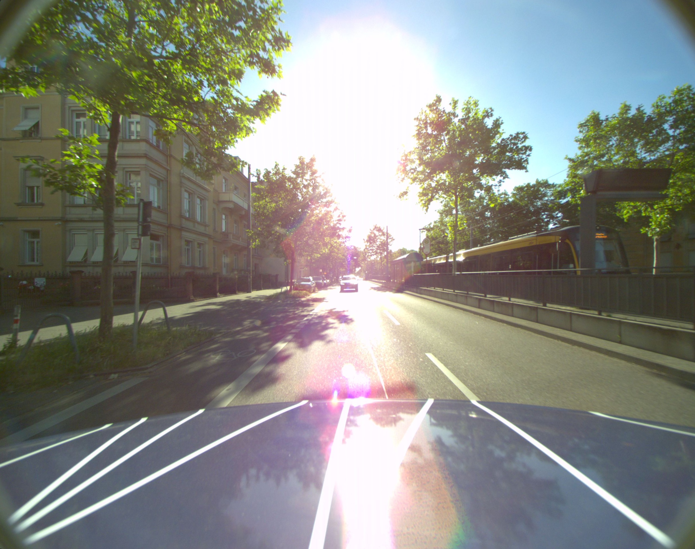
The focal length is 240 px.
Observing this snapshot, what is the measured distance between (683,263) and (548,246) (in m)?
37.1

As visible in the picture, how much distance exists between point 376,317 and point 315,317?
256 cm

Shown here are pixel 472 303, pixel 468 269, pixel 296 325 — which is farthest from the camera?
pixel 468 269

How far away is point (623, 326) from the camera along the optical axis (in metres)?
4.85

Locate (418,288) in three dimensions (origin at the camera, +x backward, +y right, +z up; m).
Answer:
(-19.44, 5.51, -0.93)

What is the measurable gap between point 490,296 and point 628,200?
4.37 m

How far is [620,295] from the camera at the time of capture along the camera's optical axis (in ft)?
15.1

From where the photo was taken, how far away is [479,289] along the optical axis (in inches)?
384

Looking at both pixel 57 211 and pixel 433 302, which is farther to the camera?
pixel 57 211

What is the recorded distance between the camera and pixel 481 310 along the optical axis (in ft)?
30.5

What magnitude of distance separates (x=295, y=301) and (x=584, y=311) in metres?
14.3

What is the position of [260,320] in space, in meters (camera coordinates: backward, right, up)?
(-9.78, -3.55, -1.74)

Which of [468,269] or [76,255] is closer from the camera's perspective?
[76,255]

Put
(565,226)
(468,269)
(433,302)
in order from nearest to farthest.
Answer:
1. (433,302)
2. (468,269)
3. (565,226)

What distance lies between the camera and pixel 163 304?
564 inches

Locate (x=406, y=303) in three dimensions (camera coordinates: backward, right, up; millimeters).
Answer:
(-14577, 3425, -1592)

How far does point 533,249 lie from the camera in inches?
470

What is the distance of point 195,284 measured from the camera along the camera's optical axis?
16.1m

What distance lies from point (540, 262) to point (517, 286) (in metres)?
6.17

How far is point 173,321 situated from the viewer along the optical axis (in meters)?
9.35

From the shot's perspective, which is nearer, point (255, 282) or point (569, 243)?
point (569, 243)

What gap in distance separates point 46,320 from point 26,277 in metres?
10.5

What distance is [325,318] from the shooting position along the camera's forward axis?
9.93m
